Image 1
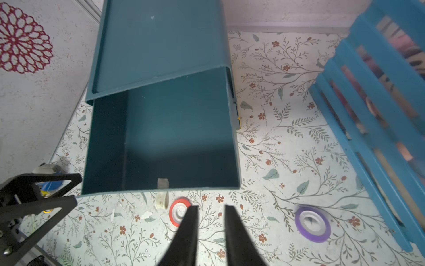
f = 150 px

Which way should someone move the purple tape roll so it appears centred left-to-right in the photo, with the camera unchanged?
left
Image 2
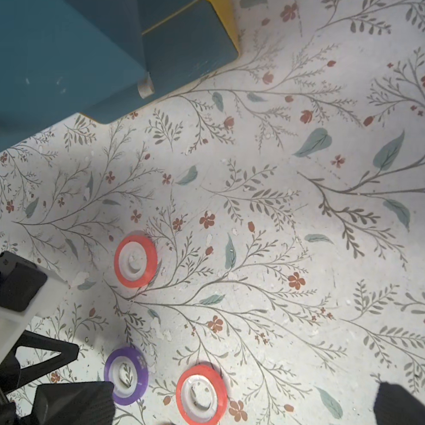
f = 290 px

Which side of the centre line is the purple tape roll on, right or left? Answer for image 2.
left
